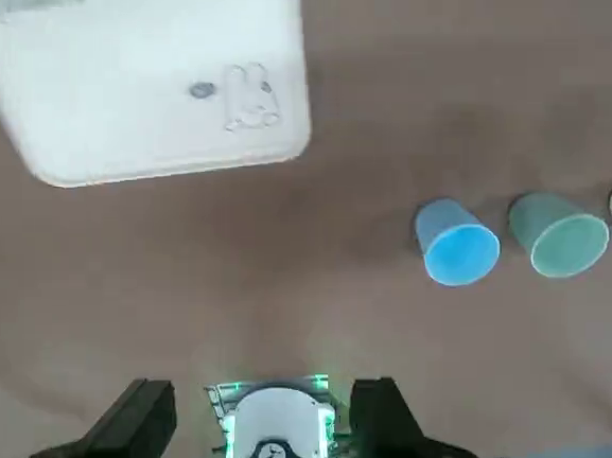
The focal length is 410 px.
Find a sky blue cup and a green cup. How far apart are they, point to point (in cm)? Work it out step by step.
Sky blue cup: at (460, 248), depth ≈ 44.4 cm
Green cup: at (563, 239), depth ≈ 43.7 cm
Offset in the image plane ≈ 10.9 cm
Depth offset = 44.4 − 43.7 = 0.7 cm
Distance = √(offset in the image plane² + depth offset²) = √(10.9² + 0.7²) = 10.9 cm
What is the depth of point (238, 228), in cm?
49.8
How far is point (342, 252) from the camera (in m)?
0.520
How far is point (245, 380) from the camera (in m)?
0.650
